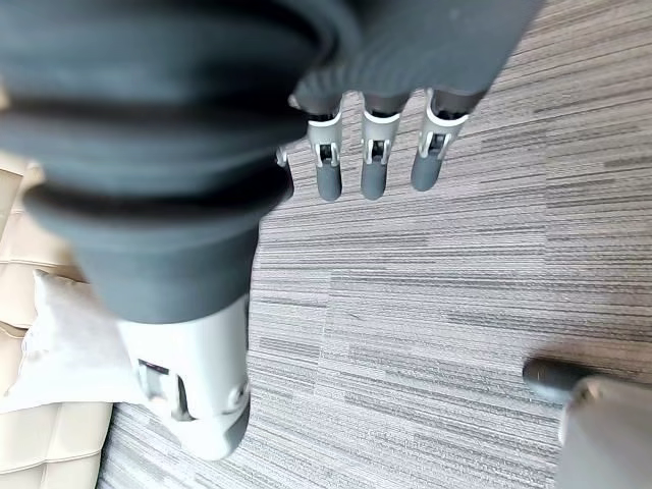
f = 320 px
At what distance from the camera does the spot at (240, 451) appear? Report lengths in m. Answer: 0.83 m
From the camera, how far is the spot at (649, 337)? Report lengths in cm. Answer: 48 cm
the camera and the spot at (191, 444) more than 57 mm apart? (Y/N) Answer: Y
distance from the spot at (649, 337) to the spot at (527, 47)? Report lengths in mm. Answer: 589 mm
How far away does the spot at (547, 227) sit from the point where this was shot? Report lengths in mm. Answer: 574 mm
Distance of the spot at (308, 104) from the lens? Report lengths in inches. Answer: 4 in
